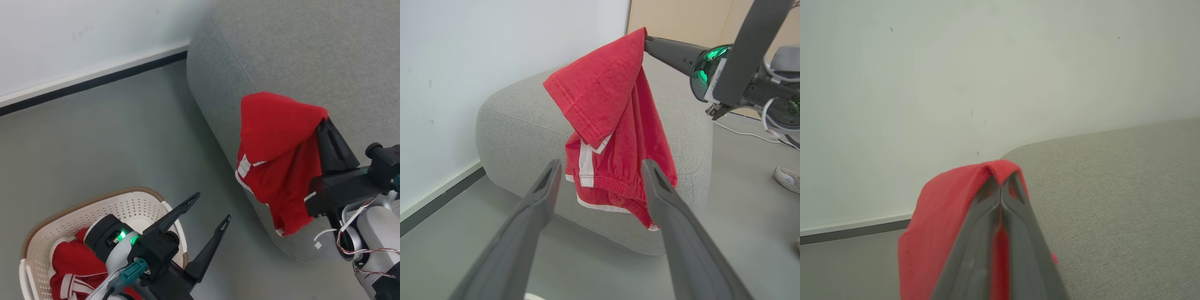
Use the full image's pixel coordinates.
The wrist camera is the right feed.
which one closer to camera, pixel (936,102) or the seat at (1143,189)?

The seat at (1143,189) is closer to the camera.

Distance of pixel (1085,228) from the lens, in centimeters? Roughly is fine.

About 25 cm from the camera.

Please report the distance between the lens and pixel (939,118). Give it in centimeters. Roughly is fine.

Roughly 56 cm.

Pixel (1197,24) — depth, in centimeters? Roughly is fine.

Approximately 53 cm.

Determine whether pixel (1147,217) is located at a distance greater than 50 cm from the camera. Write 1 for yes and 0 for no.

0

